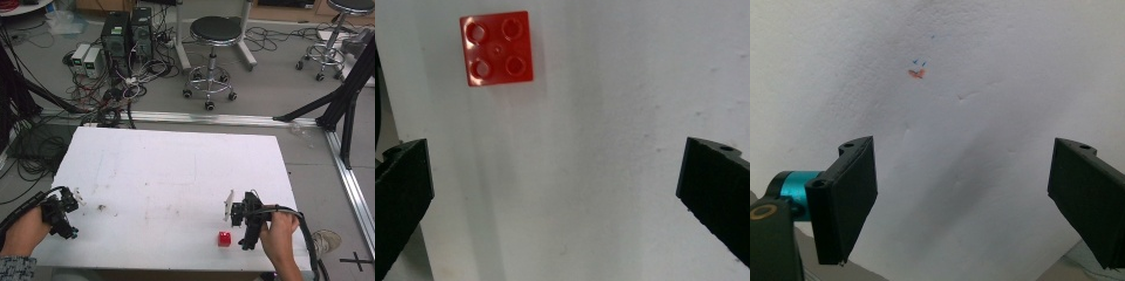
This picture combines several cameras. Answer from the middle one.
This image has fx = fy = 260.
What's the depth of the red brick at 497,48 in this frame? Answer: around 11.8 centimetres
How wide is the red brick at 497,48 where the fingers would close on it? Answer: around 3.1 centimetres
